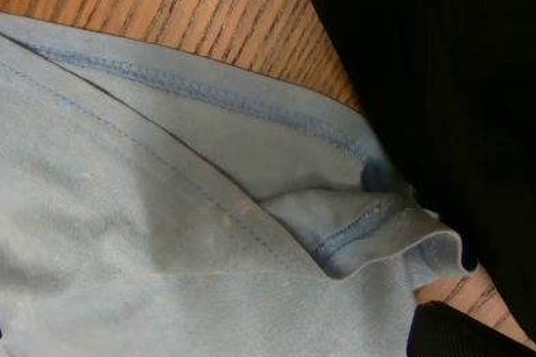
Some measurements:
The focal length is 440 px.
[request] Tool tip moves 40 millimeters along its heading. Still short of the black garment at x=482, y=11 afterwards?
[reply] yes
[request] If the hand keeps moving straight where it points, how far until the fingertips are level with the grey cloth at x=60, y=171, in mm?
[reply] 80 millimeters
[request] what sideways move puts the gripper in line with the grey cloth at x=60, y=171, in mm?
[reply] left: 55 millimeters
[request] Can you see if the black garment at x=482, y=11 is left of the fingertips?
[reply] no
[request] wrist camera: gripper needs up or down to point at the black garment at x=482, y=11?
[reply] up
